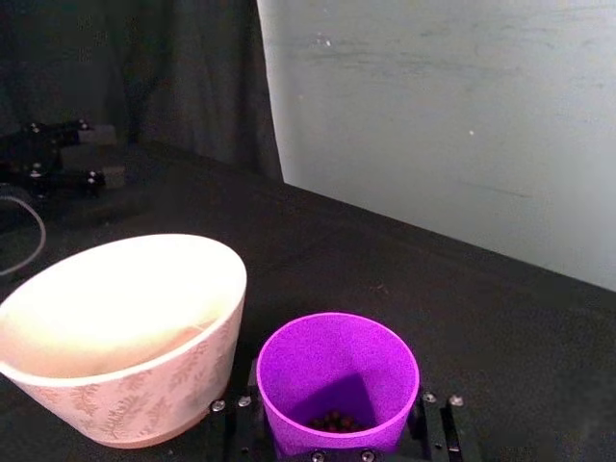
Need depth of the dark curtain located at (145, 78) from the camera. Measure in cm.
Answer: 79.8 cm
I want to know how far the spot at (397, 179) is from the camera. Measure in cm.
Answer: 77.1 cm
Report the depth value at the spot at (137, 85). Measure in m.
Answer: 0.793 m
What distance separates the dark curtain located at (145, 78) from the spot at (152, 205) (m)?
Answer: 0.416 m
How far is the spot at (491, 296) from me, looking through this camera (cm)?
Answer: 31.1 cm
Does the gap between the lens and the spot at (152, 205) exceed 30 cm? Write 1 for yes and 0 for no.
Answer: 1
